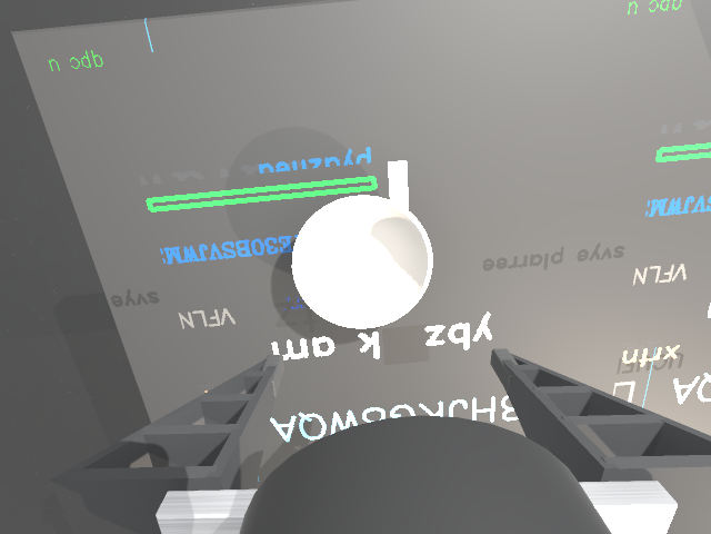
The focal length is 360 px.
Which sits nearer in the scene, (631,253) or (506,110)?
(506,110)

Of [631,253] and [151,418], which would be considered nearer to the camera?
[631,253]

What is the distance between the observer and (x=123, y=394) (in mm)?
1028

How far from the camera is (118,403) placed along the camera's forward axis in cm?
103.8

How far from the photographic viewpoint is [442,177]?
23.9cm

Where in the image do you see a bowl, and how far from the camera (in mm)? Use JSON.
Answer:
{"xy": [362, 261], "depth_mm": 253}

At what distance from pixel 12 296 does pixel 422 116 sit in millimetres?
1165

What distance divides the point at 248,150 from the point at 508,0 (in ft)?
0.582

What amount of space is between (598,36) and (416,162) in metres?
0.128

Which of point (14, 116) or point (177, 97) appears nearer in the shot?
point (177, 97)

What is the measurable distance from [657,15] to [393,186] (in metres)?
0.182

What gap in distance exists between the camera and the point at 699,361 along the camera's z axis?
29.5 centimetres

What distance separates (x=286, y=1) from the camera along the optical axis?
72.5 cm

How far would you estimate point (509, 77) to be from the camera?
0.220 meters

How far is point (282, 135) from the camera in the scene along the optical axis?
0.227 m

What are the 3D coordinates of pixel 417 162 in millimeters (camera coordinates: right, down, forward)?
(41, -68, 235)

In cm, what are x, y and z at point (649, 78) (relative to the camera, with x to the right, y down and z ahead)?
(18.3, -11.7, 22.3)

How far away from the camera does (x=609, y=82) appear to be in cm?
22.3
